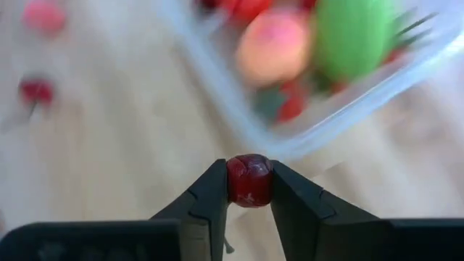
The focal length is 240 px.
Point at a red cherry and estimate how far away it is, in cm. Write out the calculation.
Position in the image: (250, 166)
Endpoints: (249, 154), (249, 206)
Size in pixels = 206 - 154 = 52 px
Physical size ≈ 2.1 cm
Depth = focal length × physical size / size in pixels = 240 × 2.1 / 52 = 9.7 cm
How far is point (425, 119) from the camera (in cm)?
20.3
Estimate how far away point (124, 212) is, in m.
0.19
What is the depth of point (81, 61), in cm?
20.1
